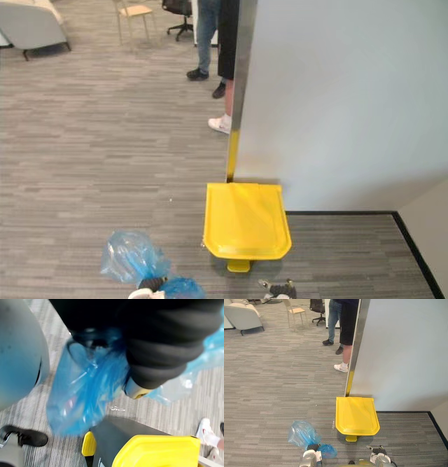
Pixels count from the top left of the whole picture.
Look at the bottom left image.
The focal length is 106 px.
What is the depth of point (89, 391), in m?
0.097
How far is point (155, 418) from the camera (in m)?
0.838
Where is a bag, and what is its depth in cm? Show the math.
Pixel: (84, 393)
Edge pixels: (56, 372), (117, 390)
Apparent span = sqrt((117 - 56)**2 + (390 - 372)**2) = 64 px
True span ~ 5.7 cm
Distance from the camera = focal length * true span / apparent span = 106 * 5.7 / 64 = 9.4 cm
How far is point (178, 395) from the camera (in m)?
0.176
